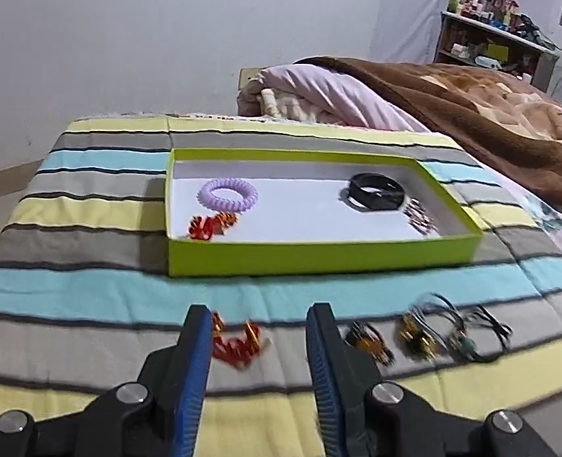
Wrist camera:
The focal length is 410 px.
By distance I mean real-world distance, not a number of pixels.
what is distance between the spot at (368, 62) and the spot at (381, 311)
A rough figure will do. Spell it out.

Seventy-three centimetres.

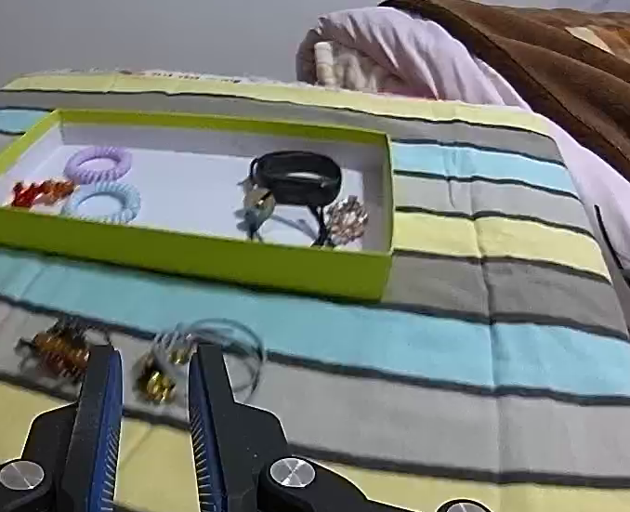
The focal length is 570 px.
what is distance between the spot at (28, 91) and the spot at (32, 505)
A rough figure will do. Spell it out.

Sixty centimetres.

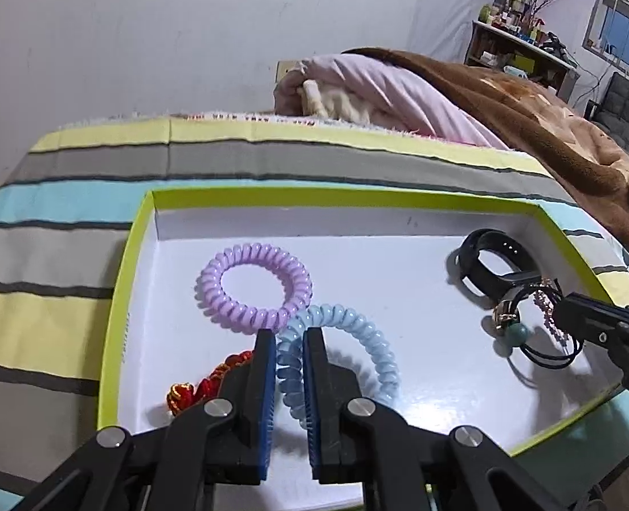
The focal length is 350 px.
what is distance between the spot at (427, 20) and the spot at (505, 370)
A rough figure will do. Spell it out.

One hundred ninety-nine centimetres.

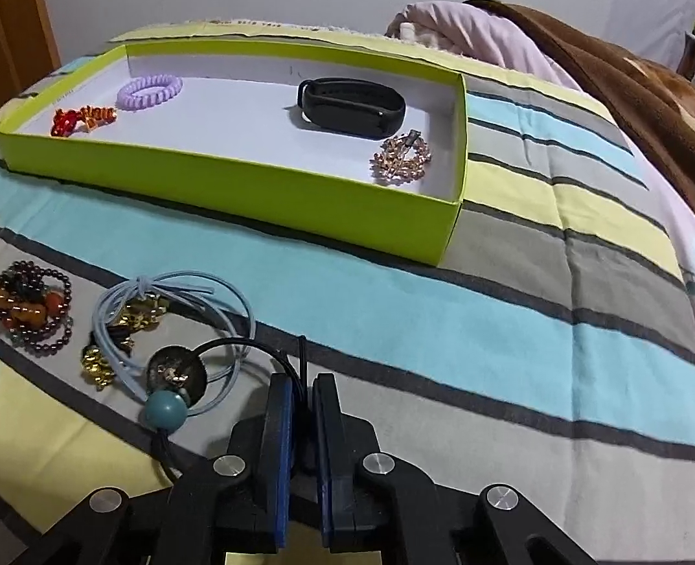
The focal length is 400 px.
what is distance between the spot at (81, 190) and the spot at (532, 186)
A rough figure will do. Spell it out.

Twenty-six centimetres.

